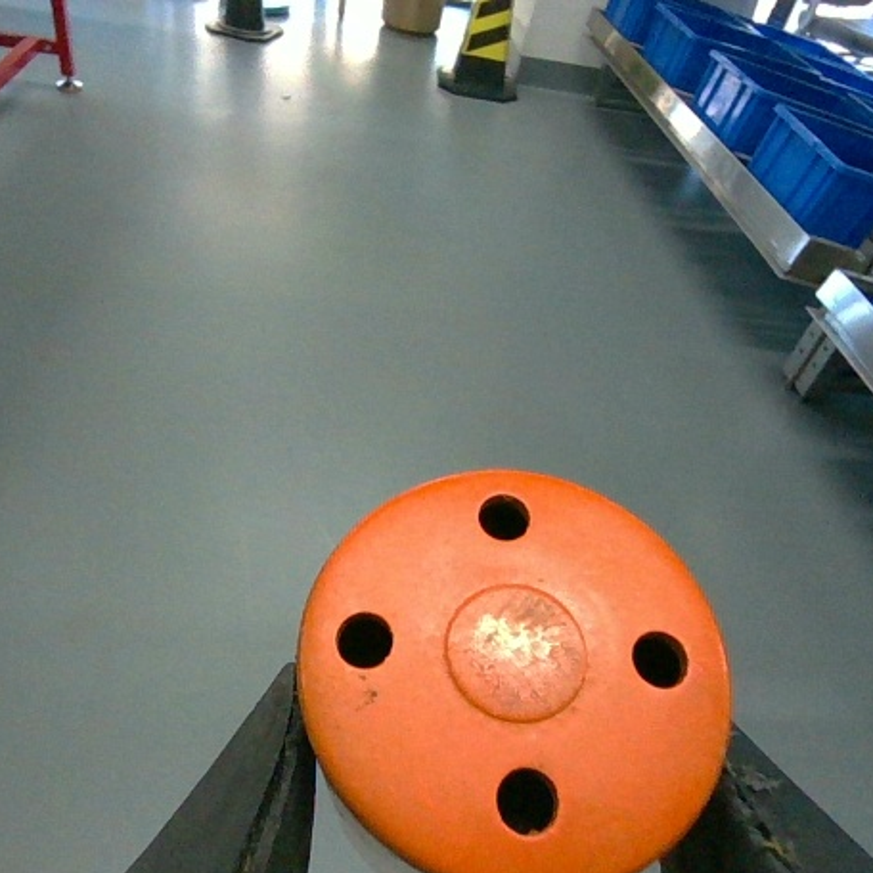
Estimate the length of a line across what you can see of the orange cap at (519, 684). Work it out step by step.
Physical span ≈ 4.1 cm
Endpoints: (299, 684), (728, 684)
Span in the image = 728 − 299 = 429 px
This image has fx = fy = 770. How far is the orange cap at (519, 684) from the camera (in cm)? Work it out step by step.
Depth = focal length × physical span / span in the image = 770 × 4.1 / 429 = 7.4 cm
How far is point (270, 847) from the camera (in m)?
0.067
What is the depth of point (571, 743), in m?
0.070
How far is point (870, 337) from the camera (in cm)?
150.2
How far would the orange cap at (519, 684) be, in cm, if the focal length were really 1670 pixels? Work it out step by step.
Depth = focal length × physical span / span in the image = 1670 × 4.1 / 429 = 16.0 cm
